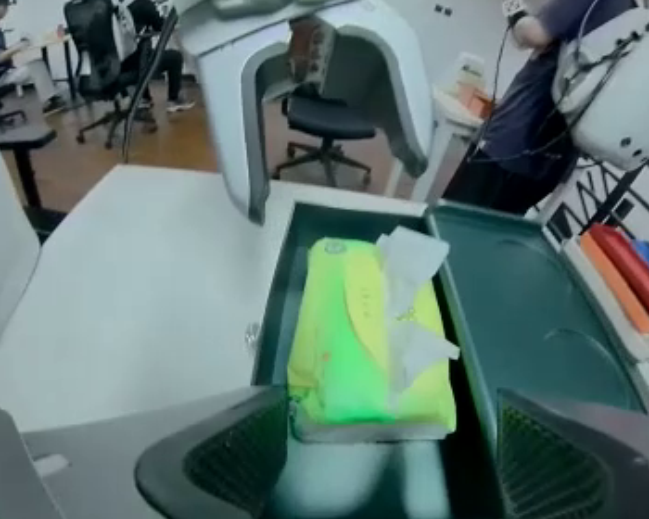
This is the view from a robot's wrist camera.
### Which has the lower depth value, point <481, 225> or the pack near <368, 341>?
pack near <368, 341>

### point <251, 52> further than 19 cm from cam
no

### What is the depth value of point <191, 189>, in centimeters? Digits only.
35.5

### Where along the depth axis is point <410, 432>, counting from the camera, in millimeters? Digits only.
142

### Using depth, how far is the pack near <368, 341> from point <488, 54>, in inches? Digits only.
157.3

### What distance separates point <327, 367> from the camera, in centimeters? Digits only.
14.2

